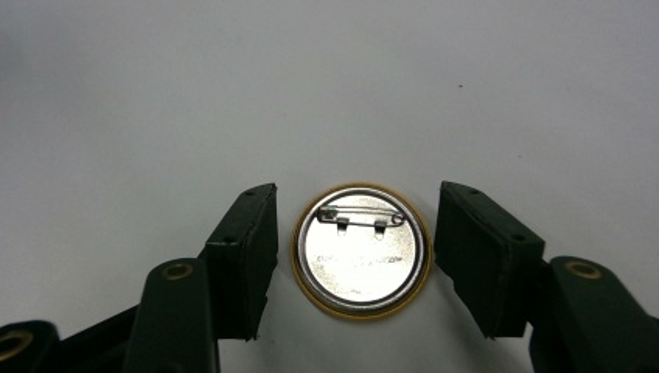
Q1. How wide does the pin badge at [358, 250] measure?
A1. about 4.2 centimetres

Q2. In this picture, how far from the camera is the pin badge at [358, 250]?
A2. about 10.6 centimetres

